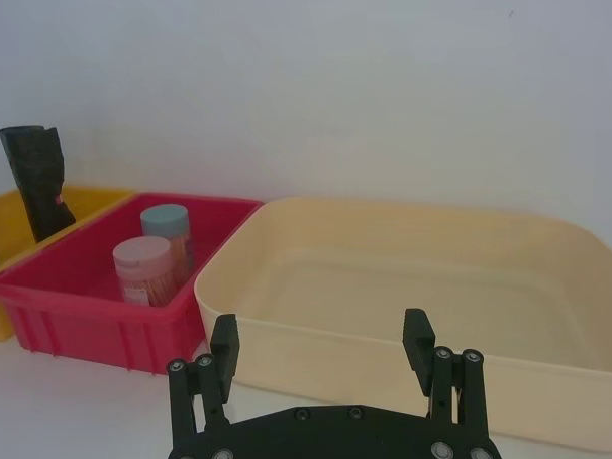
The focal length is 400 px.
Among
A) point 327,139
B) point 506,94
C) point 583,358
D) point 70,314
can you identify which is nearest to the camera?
point 70,314

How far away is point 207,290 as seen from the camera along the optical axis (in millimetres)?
328

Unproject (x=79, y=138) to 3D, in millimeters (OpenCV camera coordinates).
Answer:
(-319, -128, 553)

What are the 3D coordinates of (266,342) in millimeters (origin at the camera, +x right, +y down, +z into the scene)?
(-28, 80, 279)

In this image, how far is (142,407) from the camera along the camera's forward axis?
1.001 ft

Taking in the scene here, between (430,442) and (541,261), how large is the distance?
16.53 inches

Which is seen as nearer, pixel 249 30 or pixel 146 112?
pixel 249 30

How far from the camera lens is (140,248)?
351mm

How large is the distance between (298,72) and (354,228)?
0.637 ft

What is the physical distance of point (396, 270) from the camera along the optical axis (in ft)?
1.539

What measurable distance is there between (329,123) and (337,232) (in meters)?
0.132

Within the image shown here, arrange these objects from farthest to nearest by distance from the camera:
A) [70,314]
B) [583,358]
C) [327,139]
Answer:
[327,139], [583,358], [70,314]

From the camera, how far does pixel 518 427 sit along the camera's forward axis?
272 mm

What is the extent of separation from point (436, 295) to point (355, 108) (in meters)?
0.228

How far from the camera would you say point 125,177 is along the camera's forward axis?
56.3cm

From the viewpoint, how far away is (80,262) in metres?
0.413

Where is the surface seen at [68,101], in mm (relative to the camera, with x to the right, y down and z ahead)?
(-322, -174, 533)

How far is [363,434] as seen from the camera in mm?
104

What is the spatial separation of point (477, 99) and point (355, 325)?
0.265 metres

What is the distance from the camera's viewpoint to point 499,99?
408 mm

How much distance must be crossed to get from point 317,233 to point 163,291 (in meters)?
0.211

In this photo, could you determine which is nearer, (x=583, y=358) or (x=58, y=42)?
(x=583, y=358)

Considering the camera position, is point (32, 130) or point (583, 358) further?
point (32, 130)
